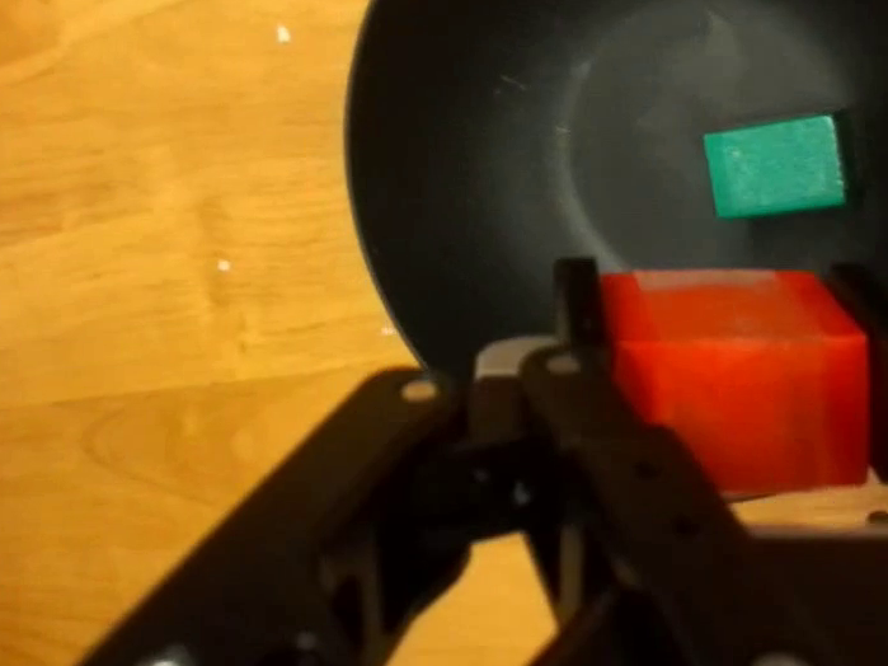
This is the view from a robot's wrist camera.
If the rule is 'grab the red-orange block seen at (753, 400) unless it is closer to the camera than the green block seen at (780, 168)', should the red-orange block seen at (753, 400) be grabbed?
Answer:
No
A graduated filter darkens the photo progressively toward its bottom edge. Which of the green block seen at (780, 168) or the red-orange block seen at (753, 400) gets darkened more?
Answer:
The red-orange block
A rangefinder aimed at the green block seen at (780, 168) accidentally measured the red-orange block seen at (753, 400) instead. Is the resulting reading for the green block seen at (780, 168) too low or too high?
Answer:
Too low
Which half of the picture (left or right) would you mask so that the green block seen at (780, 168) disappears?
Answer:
Right
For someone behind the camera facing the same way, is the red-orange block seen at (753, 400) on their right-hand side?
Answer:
Yes
